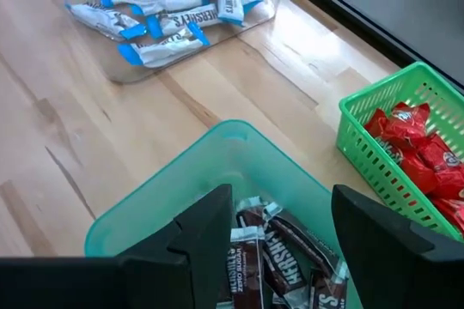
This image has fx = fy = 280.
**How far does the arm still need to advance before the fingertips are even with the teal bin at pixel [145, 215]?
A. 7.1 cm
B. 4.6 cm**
A

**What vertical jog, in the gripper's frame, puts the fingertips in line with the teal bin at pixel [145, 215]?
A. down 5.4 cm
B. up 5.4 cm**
A

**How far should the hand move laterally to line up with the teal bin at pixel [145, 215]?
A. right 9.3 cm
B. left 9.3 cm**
B

